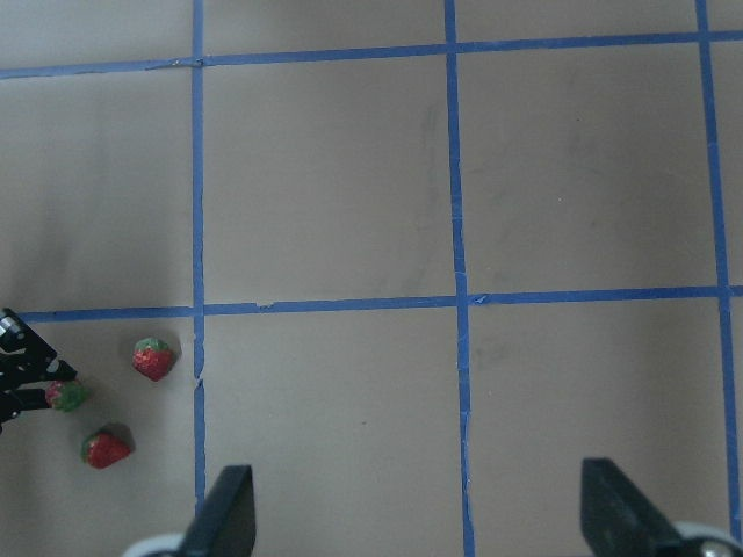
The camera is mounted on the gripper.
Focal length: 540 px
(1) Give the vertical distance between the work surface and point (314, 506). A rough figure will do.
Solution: 0 millimeters
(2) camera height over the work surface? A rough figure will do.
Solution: 494 millimeters
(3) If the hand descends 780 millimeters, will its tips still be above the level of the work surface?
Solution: No
